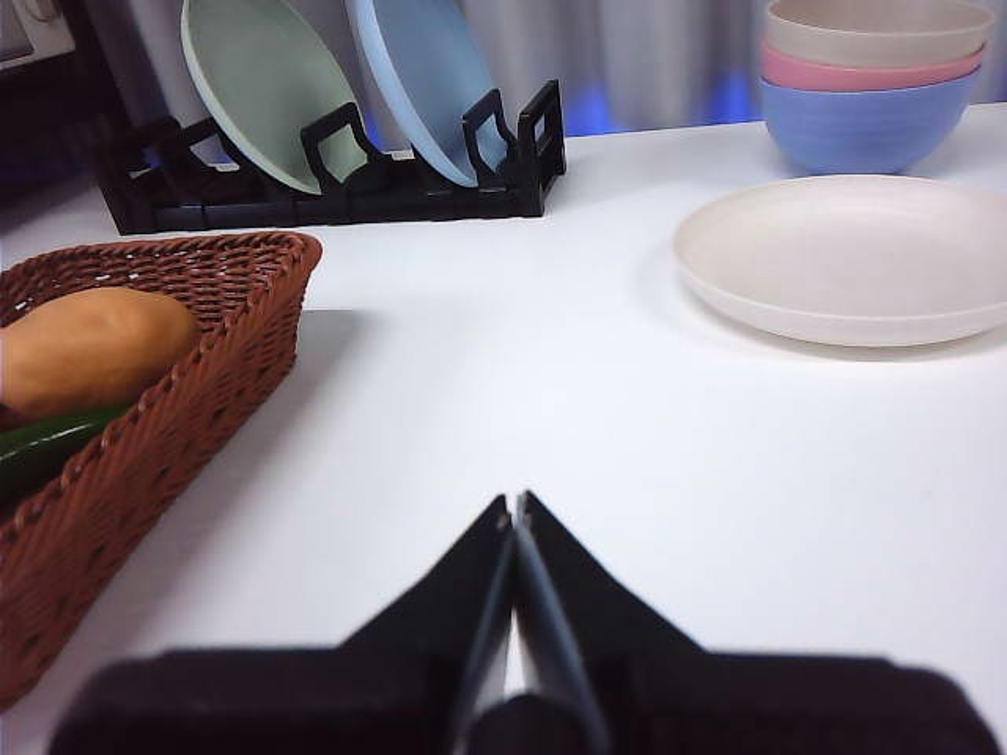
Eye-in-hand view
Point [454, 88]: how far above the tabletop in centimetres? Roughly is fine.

9

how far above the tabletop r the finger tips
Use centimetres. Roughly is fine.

11

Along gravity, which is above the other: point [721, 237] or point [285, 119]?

point [285, 119]

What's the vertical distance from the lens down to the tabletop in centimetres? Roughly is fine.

20

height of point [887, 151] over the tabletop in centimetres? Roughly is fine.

3

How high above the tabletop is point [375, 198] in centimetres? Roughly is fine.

2

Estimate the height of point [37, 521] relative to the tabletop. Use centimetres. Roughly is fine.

7

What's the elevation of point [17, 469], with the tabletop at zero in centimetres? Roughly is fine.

3

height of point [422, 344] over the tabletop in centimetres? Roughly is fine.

0

